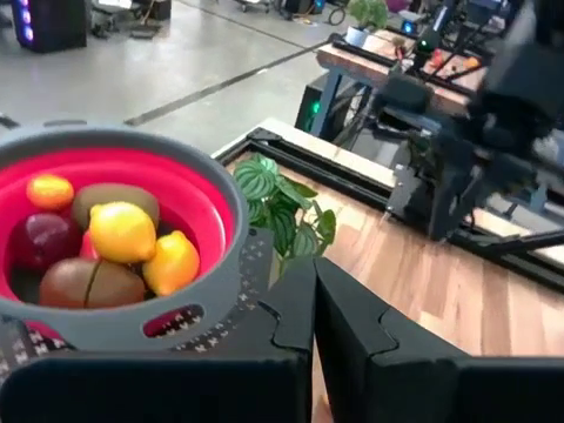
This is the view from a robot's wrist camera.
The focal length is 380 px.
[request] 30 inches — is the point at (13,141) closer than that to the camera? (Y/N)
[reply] Y
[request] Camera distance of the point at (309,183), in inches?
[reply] About 29.5 inches
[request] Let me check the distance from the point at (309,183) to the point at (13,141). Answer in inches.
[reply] About 21.0 inches
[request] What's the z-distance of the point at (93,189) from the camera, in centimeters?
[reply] About 30.8 centimeters
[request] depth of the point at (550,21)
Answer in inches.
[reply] About 10.2 inches
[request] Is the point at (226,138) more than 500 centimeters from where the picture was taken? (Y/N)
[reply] N
